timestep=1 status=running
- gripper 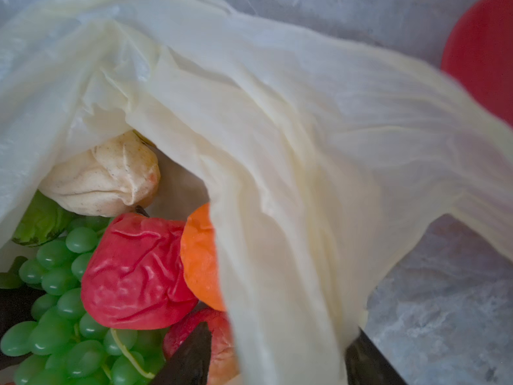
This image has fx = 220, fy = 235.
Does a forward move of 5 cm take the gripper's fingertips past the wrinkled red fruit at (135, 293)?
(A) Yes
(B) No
(A)
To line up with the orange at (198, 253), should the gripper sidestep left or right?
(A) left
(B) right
(A)
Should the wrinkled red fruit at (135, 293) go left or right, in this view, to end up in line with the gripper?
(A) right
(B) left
(A)
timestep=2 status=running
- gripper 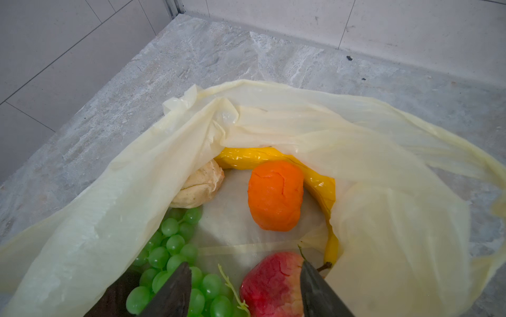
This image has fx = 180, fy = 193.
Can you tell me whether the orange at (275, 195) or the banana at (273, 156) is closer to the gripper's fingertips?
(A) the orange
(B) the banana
(A)
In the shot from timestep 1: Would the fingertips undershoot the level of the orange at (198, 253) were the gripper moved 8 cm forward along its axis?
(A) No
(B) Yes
(A)
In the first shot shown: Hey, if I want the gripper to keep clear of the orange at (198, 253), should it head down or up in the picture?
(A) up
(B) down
(B)
